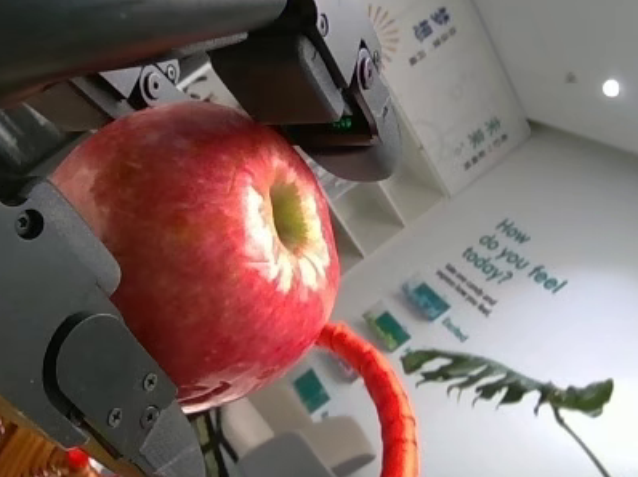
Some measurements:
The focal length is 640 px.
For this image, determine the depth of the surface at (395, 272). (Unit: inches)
155.4
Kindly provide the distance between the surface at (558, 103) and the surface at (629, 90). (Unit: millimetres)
601
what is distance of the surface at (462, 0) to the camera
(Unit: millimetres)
3693
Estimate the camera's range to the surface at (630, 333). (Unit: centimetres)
286.4
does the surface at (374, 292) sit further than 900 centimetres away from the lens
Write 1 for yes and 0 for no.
0
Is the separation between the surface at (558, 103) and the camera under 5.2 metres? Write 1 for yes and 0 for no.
1
